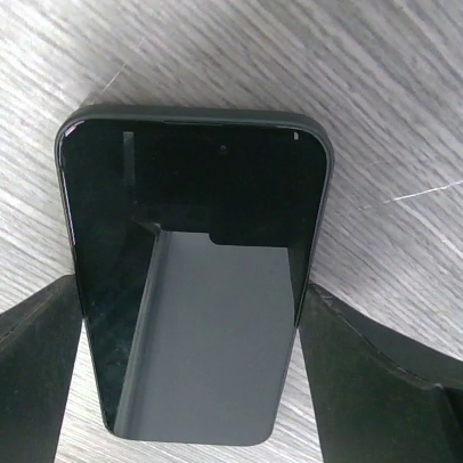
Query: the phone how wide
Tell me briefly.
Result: Maybe 7.3 centimetres.
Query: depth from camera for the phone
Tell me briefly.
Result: 12.6 centimetres or so.
